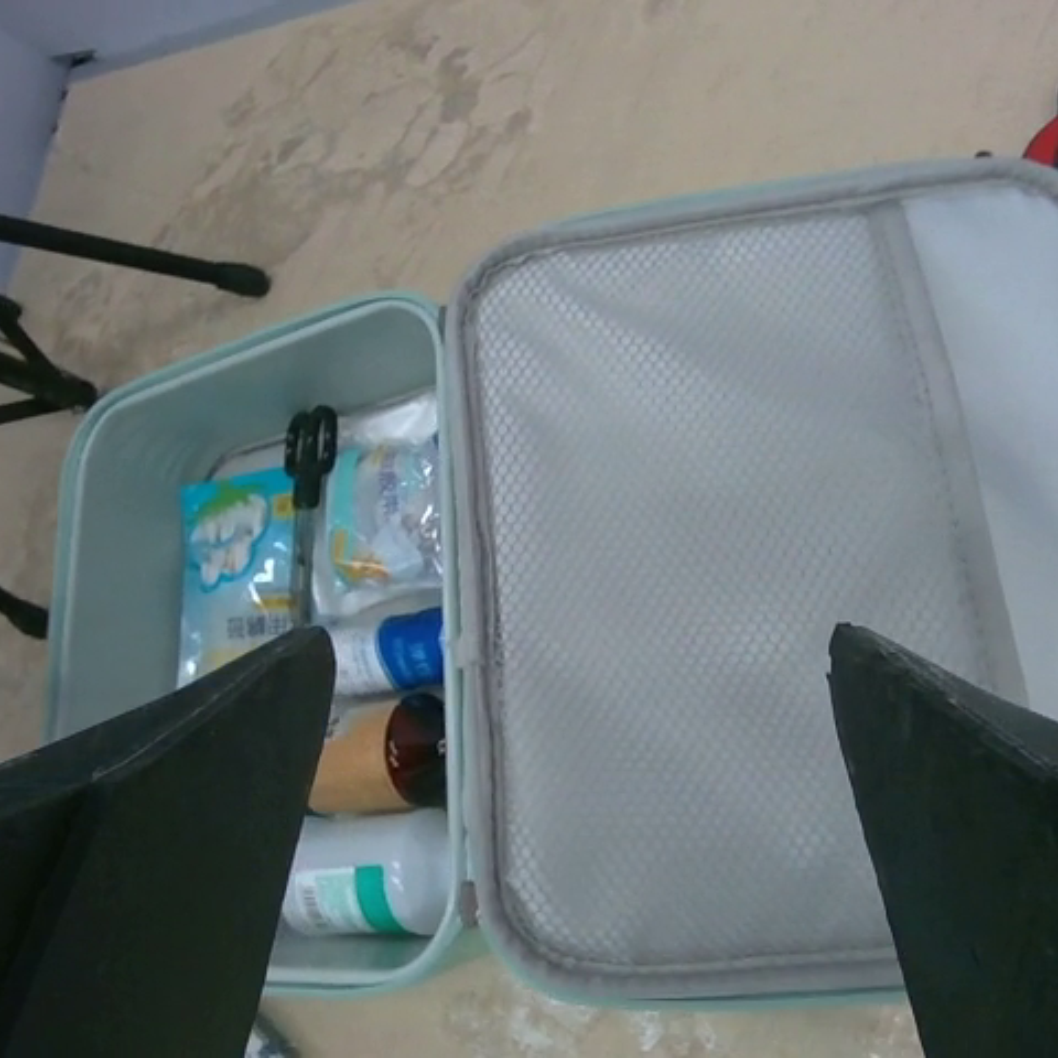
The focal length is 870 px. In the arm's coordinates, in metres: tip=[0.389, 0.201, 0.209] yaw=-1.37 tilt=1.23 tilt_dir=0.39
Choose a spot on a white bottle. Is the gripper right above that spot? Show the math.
White bottle: at (371, 871)
Spot straight below the gripper: (779, 716)
Gap right in the image ~ -0.161 m
Gap up in the image ~ -0.049 m
Image right, in the arm's axes = (cos(yaw), sin(yaw)) = (cos(-1.37), sin(-1.37)) = (0.199, -0.980)
Image up, in the arm's axes = (-sin(yaw), cos(yaw)) = (0.980, 0.199)
Move = gap right * image right + gap up * image up = -0.161 * (0.199, -0.980) + (-0.049) * (0.980, 0.199) = (-0.080, 0.148) m
Goal = tip + move = (0.389, 0.201) + (-0.080, 0.148) = (0.309, 0.349) m
Length of the move = sqrt((-0.080)**2 + 0.148**2) = 0.168 m
Lined up (within 0.02 m)? 0.168 >= 0.02, so no
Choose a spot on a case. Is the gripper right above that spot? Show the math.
Case: at (757, 417)
Spot straight below the gripper: (779, 716)
Gap right in the image ~ 0.001 m
Gap up in the image ~ 0.093 m
Image right, in the arm's axes = (cos(yaw), sin(yaw)) = (cos(-1.37), sin(-1.37)) = (0.199, -0.980)
Image up, in the arm's axes = (-sin(yaw), cos(yaw)) = (0.980, 0.199)
Move = gap right * image right + gap up * image up = 0.001 * (0.199, -0.980) + 0.093 * (0.980, 0.199) = (0.091, 0.018) m
Goal = tip + move = (0.389, 0.201) + (0.091, 0.018) = (0.480, 0.219) m
Length of the move = sqrt(0.091**2 + 0.018**2) = 0.093 m
Lined up (within 0.02 m)? 0.093 >= 0.02, so no
